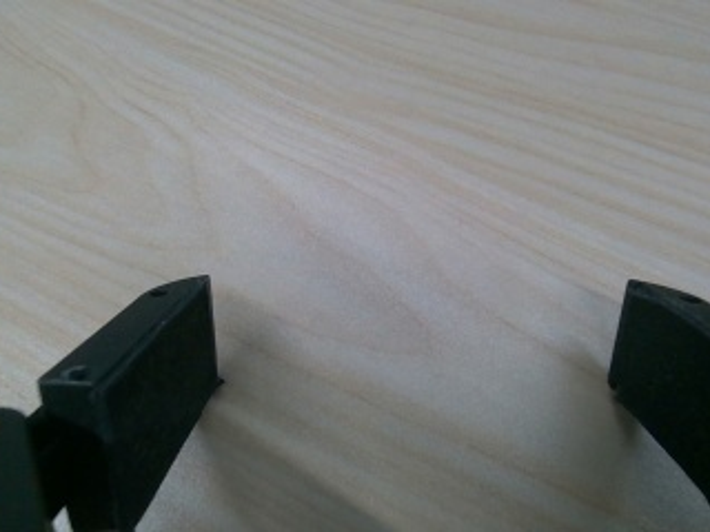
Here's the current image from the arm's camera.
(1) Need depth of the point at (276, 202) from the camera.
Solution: 12.3 centimeters
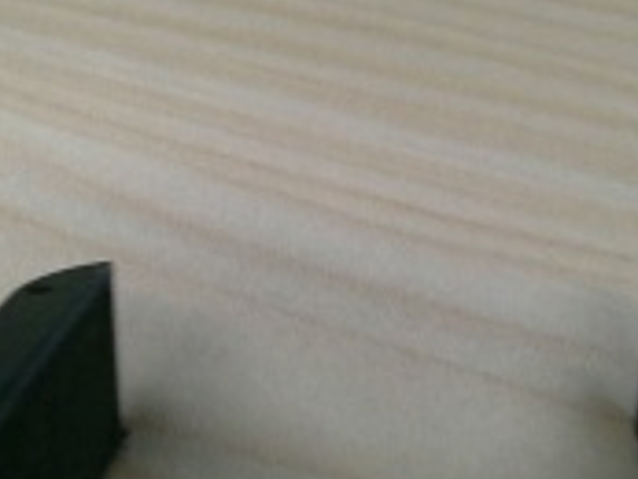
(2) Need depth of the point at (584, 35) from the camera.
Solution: 14.1 centimeters
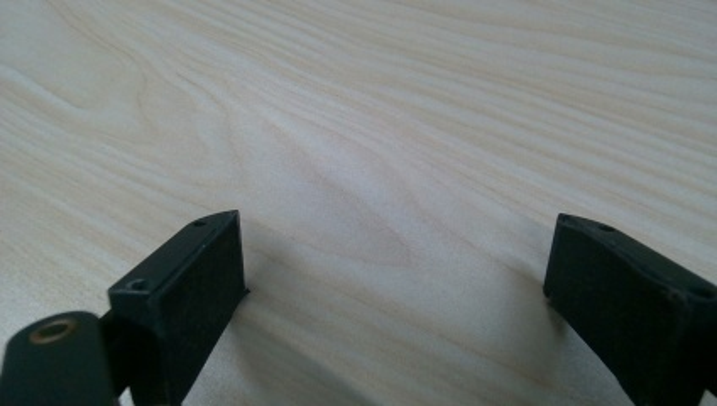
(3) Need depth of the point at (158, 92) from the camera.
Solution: 13.7 centimeters
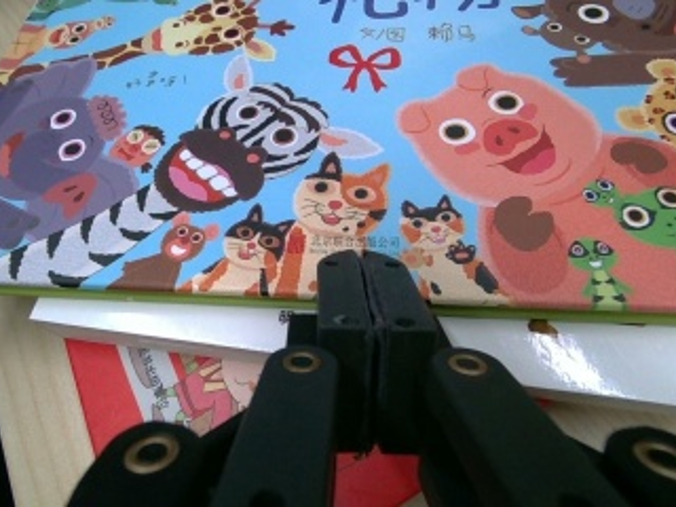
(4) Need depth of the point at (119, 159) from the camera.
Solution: 13.1 centimeters
